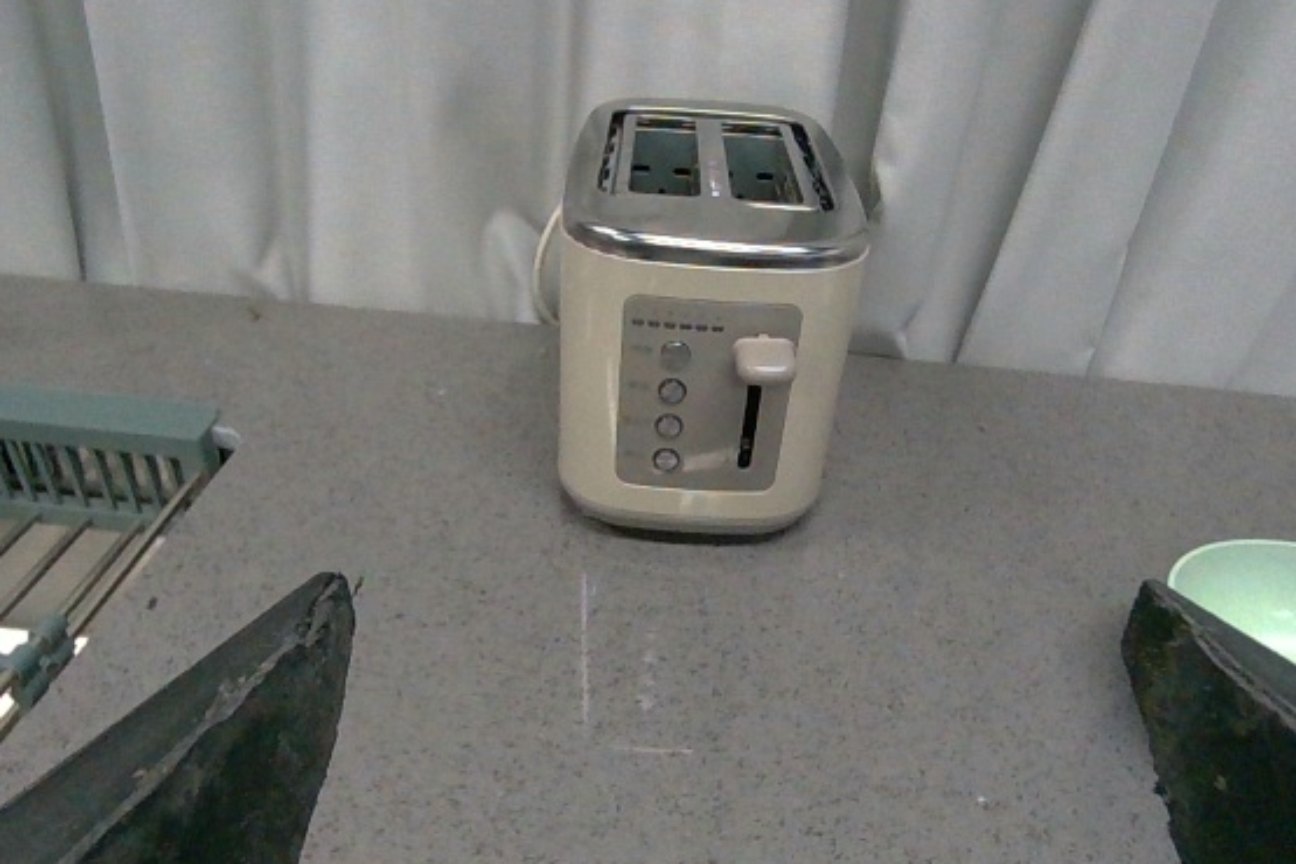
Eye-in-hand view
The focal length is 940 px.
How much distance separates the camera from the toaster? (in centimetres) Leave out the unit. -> 43
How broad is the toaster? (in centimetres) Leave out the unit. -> 14
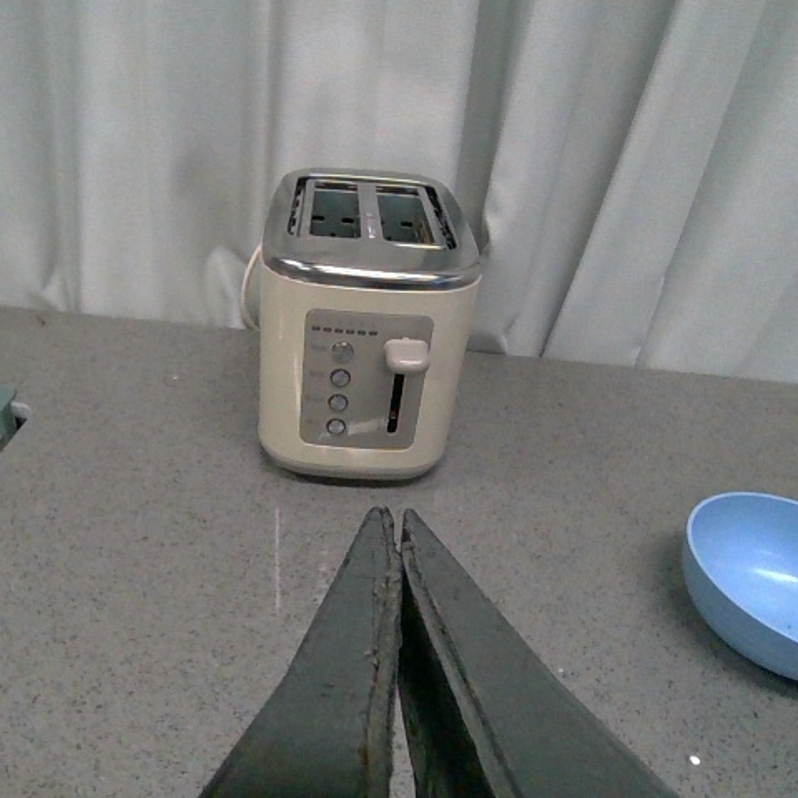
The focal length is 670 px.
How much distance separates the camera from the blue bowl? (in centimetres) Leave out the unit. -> 46
